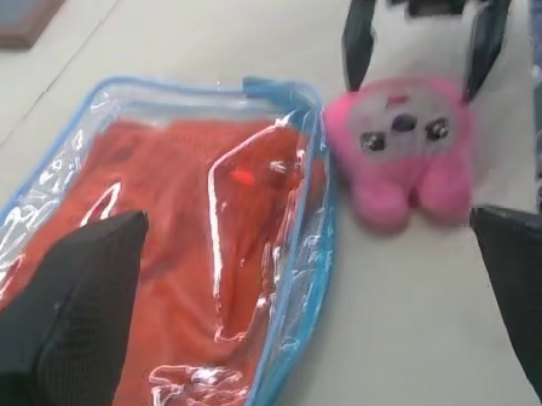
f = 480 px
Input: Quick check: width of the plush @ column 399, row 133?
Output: 8.2 centimeters
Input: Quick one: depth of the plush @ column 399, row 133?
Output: 29.2 centimeters
